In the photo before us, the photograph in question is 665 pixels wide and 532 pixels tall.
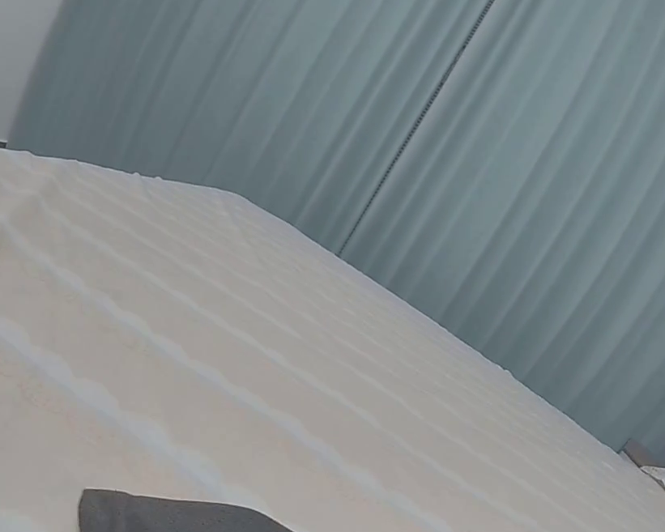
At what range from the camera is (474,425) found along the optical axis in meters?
0.467

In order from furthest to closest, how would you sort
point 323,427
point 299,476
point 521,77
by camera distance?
point 521,77 → point 323,427 → point 299,476

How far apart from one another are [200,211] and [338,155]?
821mm

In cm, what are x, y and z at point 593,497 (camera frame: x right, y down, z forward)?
(38.1, 30.7, 49.6)

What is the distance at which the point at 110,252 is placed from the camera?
13.22 inches

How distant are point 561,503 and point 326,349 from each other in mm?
322

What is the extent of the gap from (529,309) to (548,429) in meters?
0.706

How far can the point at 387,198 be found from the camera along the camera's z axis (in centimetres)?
143.2

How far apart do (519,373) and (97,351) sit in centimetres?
144.5

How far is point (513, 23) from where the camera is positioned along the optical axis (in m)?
1.336

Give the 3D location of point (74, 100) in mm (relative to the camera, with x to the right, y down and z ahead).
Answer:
(-1107, -782, 1642)

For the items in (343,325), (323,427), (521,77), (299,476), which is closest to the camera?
(299,476)

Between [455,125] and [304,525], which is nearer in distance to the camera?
[304,525]

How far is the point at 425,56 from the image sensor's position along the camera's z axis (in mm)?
1401

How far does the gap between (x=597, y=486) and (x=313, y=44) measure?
152.2 centimetres

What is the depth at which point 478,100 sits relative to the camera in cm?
137.5

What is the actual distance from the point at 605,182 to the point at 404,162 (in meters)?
0.682

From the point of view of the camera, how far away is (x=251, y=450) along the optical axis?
0.660 feet

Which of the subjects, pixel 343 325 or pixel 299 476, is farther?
pixel 343 325

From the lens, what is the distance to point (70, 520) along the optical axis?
107mm

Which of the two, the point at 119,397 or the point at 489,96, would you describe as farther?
the point at 489,96

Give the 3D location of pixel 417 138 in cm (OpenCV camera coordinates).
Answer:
(28.5, -42.5, 141.4)

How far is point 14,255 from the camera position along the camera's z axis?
0.237 metres
